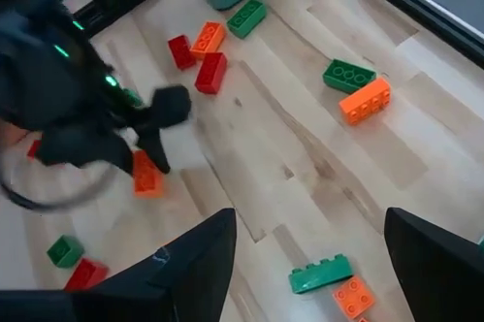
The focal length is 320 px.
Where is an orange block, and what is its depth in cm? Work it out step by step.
Pixel: (366, 101)
Endpoints: (343, 115), (389, 87)
Size in pixels = sqrt((389 - 343)^2 + (115 - 87)^2) = 54 px
True size ≈ 6.6 cm
Distance = focal length * true size / size in pixels = 320 * 6.6 / 54 = 39.1 cm
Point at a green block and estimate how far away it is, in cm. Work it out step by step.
Pixel: (319, 274)
Endpoints: (290, 283), (350, 263)
Size in pixels = sqrt((350 - 290)^2 + (283 - 263)^2) = 63 px
True size ≈ 6.5 cm
Distance = focal length * true size / size in pixels = 320 * 6.5 / 63 = 33.0 cm
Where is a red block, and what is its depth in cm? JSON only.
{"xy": [213, 69], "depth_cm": 48.6}
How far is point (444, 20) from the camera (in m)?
0.424
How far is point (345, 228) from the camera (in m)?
0.364
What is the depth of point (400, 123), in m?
0.397
